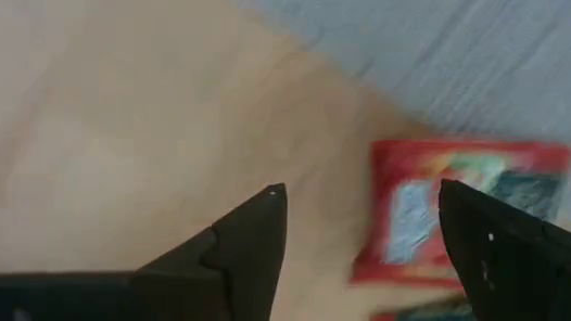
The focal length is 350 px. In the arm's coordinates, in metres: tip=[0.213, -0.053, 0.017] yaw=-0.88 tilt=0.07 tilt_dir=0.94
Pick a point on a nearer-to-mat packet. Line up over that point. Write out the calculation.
Nearer-to-mat packet: pixel (409, 217)
Going straight down, the gripper lands at: (355, 162)
Gap right in the image ≈ 0.020 m
Gap up in the image ≈ -0.019 m
Image right, in the arm's axes = (cos(yaw), sin(yaw)) = (cos(-0.88), sin(-0.88)) = (0.637, -0.771)
Image up, in the arm's axes = (-sin(yaw), cos(yaw)) = (0.771, 0.637)
Move = gap right × image right + gap up × image up = 0.020 × (0.637, -0.771) + (-0.019) × (0.771, 0.637) = (-0.002, -0.028) m
New position = tip + move = (0.213, -0.053) + (-0.002, -0.028) = (0.211, -0.081) m
Distance to move = √((-0.002)² + (-0.028)²) = 0.028 m
Lined up already (within 0.02 m)? 0.028 ≥ 0.02, so no
